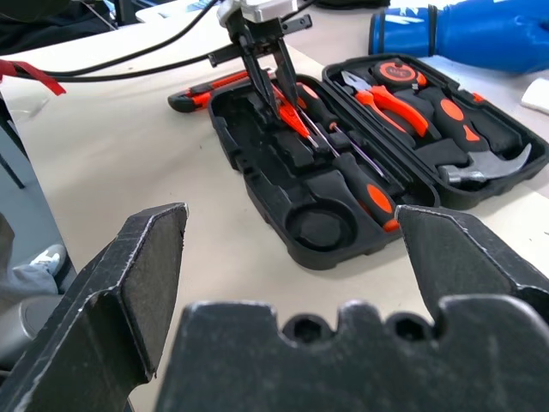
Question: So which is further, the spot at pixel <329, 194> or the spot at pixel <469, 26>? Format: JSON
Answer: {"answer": "spot at pixel <469, 26>"}

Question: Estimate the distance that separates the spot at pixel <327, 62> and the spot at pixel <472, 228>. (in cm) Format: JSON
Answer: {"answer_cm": 43.5}

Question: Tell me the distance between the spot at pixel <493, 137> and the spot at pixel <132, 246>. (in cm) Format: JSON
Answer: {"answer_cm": 36.3}

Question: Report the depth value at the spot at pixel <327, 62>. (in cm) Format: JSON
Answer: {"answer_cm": 45.7}

